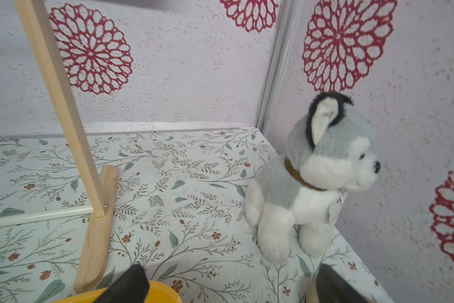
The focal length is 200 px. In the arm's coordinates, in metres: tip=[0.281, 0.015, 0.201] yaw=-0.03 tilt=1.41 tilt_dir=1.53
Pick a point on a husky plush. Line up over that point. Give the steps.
Husky plush: pixel (317, 181)
Going straight down, the gripper lands: below the image
Offset right in the image ≈ 0.111 m
Offset up in the image ≈ 0.141 m
Image right, in the arm's axes = (cos(yaw), sin(yaw)) = (cos(-0.03), sin(-0.03)) = (1.000, -0.030)
Image up, in the arm's axes = (-sin(yaw), cos(yaw)) = (0.030, 1.000)
Move = offset right · image right + offset up · image up = 0.111 · (1.000, -0.030) + 0.141 · (0.030, 1.000) = (0.115, 0.138) m
Target = tip + move = (0.281, 0.015) + (0.115, 0.138) = (0.396, 0.153) m
Length of the move = √(0.115² + 0.138²) = 0.180 m
Already lined up (within 0.02 m)? 0.180 ≥ 0.02, so no
